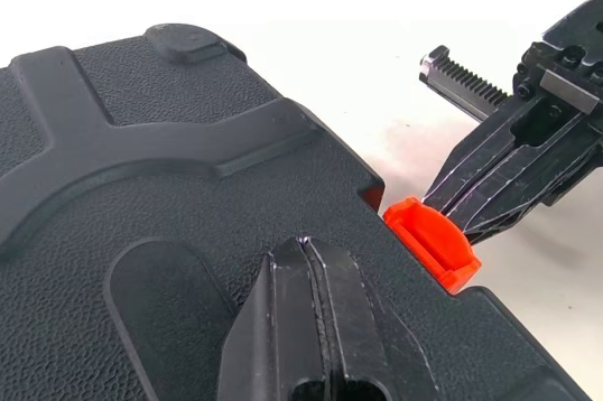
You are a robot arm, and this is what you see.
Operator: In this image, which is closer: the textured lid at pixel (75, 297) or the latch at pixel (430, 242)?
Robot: Between the textured lid at pixel (75, 297) and the latch at pixel (430, 242), the one closer to the camera is the textured lid.
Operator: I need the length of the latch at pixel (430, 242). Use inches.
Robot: The real-world length of the latch at pixel (430, 242) comes to approximately 1.1 inches.
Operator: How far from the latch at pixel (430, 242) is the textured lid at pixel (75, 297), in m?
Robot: The Euclidean distance from the textured lid at pixel (75, 297) to the latch at pixel (430, 242) measures 0.090 meters.
